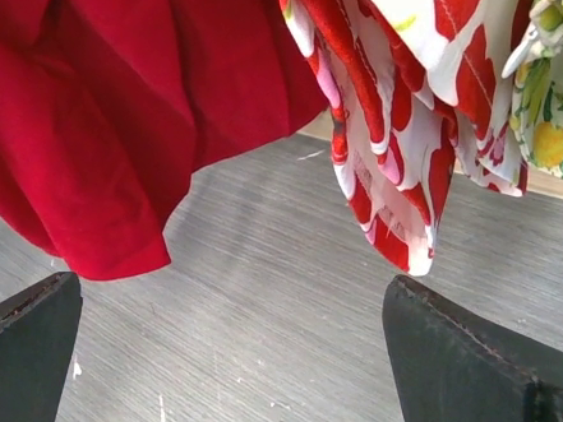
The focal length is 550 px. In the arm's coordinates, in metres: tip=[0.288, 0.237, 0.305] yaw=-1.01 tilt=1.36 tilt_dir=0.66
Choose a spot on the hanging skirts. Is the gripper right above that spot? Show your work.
Hanging skirts: at (119, 194)
Going straight down, the gripper lands at: (403, 414)
Offset right in the image ≈ -0.130 m
Offset up in the image ≈ 0.117 m
Image right, in the arm's axes = (cos(yaw), sin(yaw)) = (cos(-1.01), sin(-1.01)) = (0.532, -0.847)
Image up, in the arm's axes = (-sin(yaw), cos(yaw)) = (0.847, 0.532)
Move = offset right × image right + offset up × image up = -0.130 × (0.532, -0.847) + 0.117 × (0.847, 0.532) = (0.030, 0.172) m
Goal = tip + move = (0.288, 0.237) + (0.030, 0.172) = (0.318, 0.409) m
Length of the move = √(0.030² + 0.172²) = 0.175 m
Lined up (within 0.02 m)? 0.175 ≥ 0.02, so no
